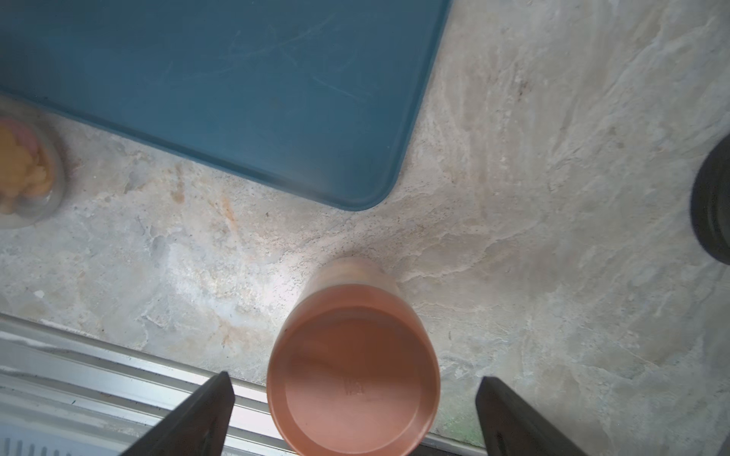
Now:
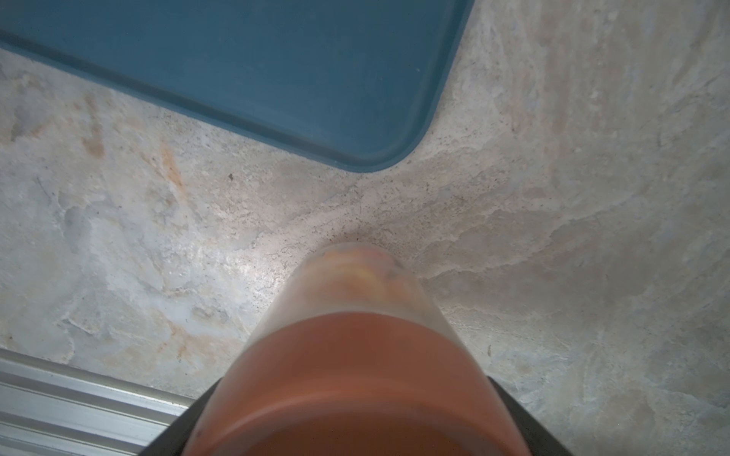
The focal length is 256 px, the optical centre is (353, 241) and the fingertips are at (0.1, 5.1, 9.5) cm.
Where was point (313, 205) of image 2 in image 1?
[322, 232]
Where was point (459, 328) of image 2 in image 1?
[427, 318]
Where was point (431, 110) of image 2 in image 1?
[397, 170]
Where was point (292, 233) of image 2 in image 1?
[307, 251]
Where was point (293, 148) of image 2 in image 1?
[308, 196]
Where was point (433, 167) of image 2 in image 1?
[402, 206]
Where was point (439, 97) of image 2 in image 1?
[402, 162]
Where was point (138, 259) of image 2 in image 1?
[200, 271]
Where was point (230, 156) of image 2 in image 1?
[267, 201]
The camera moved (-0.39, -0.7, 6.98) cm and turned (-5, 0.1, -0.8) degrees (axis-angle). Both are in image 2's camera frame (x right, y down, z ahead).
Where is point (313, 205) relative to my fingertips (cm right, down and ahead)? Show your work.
Match in image 1: (322, 232)
Lens distortion: small
Without the rotation = (322, 232) rotated by (5, -0.1, 0.8) degrees = (322, 209)
Parallax in x = 322 - 313 = 9 px, too small to triangulate
Depth ≈ 15.0 cm
Right of the camera = (x - centre x) · depth / focal length = (313 - 353) · 15.0 / 256 = -2.3 cm
Down from the camera = (y - centre y) · depth / focal length = (205 - 241) · 15.0 / 256 = -2.1 cm
Offset = (right, down, depth) - fingertips = (-2.3, -2.1, 15.0) - (0.1, 5.1, 9.5) = (-2.4, -7.2, 5.5) cm
If I closed now, would that point be between the fingertips? no
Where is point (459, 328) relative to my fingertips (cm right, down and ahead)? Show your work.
Match in image 1: (427, 318)
Lens distortion: small
Without the rotation = (427, 318) rotated by (5, -0.1, 0.8) degrees = (424, 295)
Parallax in x = 424 - 459 = -35 px
Pixels from centre = 424 - 353 = 71 px
Depth = (focal length · move right - pixels from centre · move ahead) / parallax = (256 · (-0.39) - 71 · 6.98) / (-35) = (-99.84 - 495.58) / (-35) = -595.42 / (-35) = 17.0 cm
Right of the camera ≈ 7.1 cm
Down from the camera ≈ 5.4 cm
Offset = (right, down, depth) - fingertips = (7.1, 5.4, 17.0) - (0.1, 5.1, 9.5) = (7.0, 0.3, 7.5) cm
If I closed now, would that point be between the fingertips? no
